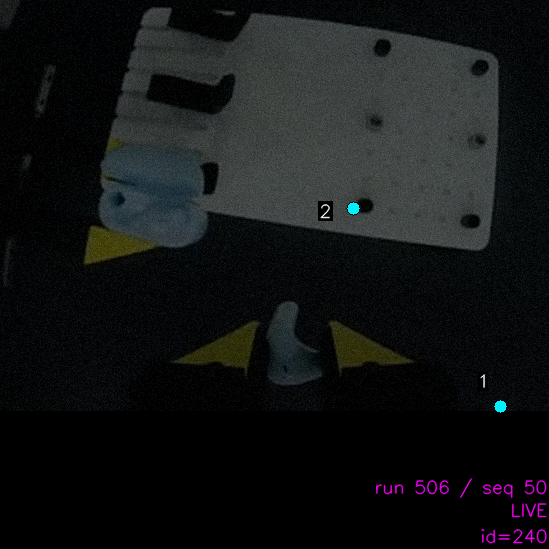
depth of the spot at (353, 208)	0.276 metres.
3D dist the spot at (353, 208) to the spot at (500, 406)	0.211 metres.
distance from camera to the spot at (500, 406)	0.261 metres.
